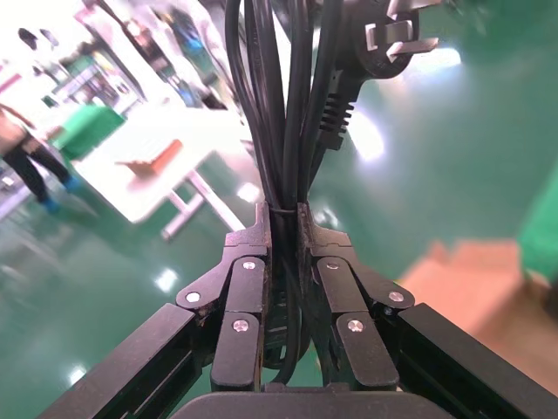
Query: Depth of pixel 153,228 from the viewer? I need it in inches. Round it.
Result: 93 inches.
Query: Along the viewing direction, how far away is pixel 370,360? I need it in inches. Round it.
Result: 3 inches.
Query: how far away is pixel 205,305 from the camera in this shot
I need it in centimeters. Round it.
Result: 10 centimeters.
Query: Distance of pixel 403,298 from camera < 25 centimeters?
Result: Yes.
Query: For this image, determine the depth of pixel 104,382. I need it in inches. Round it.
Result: 3 inches.
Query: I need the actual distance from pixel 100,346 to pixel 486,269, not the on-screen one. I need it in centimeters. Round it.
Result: 191 centimeters.
